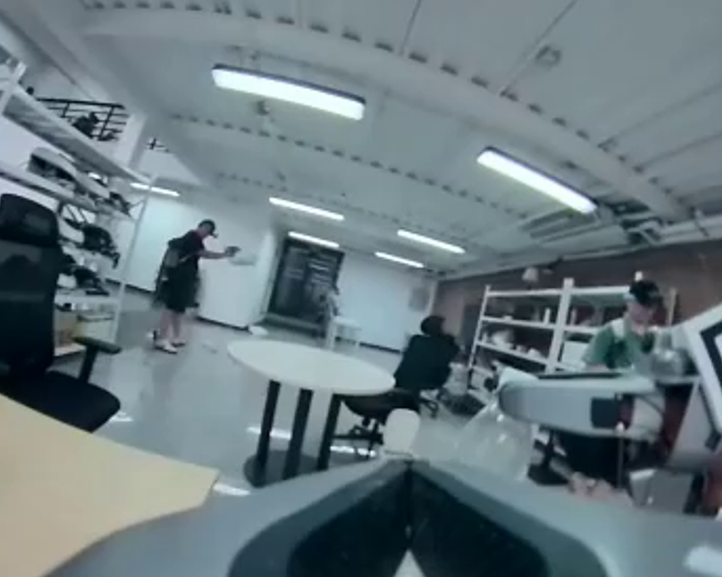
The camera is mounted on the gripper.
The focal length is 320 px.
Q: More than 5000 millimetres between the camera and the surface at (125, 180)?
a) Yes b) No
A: b
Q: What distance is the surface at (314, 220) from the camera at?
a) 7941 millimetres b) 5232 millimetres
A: b
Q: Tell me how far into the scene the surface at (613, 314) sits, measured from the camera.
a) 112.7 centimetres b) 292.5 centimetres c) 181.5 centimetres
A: b
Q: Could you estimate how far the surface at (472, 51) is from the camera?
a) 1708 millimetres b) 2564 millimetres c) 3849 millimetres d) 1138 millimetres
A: a
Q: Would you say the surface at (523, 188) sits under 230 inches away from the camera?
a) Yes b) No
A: a
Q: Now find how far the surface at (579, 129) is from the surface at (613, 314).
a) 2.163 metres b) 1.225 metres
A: a
